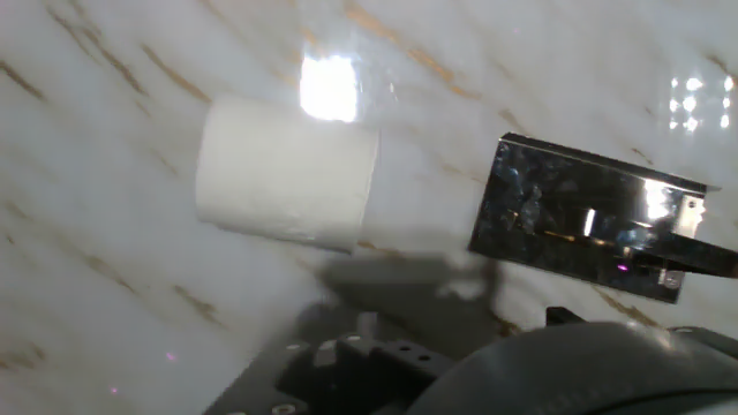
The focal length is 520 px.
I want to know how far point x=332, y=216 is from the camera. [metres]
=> Somewhere near 0.332 metres.
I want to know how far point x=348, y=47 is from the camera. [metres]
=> Somewhere near 0.413 metres.
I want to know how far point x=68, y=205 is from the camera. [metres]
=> Somewhere near 0.403 metres.
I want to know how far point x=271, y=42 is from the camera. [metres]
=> Somewhere near 0.409 metres.
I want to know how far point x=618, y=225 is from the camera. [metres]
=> Somewhere near 0.351 metres.
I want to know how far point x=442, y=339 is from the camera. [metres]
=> Somewhere near 0.437 metres.
